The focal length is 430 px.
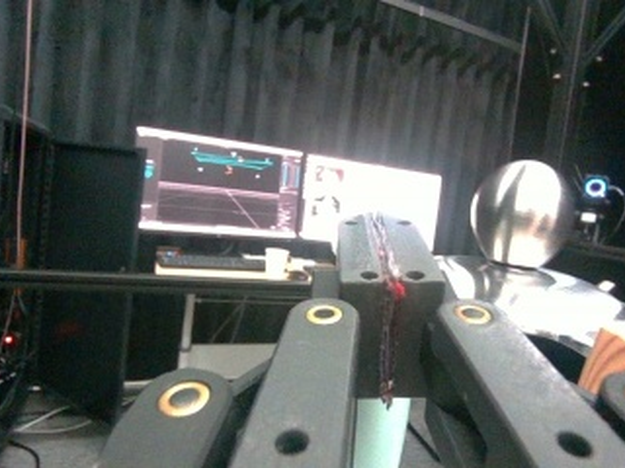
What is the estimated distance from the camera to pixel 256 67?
6.432ft

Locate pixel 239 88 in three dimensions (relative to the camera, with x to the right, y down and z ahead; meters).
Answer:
(-0.330, -0.661, 1.943)

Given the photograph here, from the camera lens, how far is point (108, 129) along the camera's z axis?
1.800 metres

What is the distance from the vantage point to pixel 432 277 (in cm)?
8.3

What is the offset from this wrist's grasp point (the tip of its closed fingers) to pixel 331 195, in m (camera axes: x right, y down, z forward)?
(0.059, -0.152, 1.567)

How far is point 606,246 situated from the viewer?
1.225 meters

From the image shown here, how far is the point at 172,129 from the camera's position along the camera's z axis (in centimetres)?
146.5

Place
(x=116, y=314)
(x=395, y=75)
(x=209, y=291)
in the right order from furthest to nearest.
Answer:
(x=395, y=75) > (x=116, y=314) > (x=209, y=291)

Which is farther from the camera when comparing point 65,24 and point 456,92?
point 456,92

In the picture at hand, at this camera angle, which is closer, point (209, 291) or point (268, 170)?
point (209, 291)

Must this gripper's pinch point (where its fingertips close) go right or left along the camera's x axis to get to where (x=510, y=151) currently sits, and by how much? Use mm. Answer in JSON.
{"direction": "right", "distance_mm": 673}

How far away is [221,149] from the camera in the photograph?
4.999 ft

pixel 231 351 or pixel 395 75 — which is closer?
pixel 231 351

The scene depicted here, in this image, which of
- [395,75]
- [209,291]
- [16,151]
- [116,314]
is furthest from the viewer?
[395,75]

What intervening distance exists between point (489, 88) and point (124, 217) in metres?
2.062

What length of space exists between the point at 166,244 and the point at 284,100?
2.861 ft

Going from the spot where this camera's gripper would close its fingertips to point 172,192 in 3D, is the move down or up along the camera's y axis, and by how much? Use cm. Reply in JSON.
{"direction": "up", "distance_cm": 14.6}

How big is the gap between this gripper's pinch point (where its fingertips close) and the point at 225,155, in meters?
1.483

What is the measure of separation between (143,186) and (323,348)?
1.492 metres

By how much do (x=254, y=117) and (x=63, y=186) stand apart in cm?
83.4

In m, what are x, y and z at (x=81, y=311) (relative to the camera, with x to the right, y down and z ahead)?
(-0.864, 0.289, 1.624)

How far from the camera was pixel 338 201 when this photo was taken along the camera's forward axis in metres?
1.691

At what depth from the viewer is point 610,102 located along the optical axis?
52.28 inches

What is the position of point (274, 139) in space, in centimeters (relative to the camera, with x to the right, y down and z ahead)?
(-17.7, -44.7, 201.4)

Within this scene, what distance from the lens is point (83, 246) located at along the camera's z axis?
1618mm

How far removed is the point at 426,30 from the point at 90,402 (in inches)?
91.39

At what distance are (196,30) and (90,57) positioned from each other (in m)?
0.443
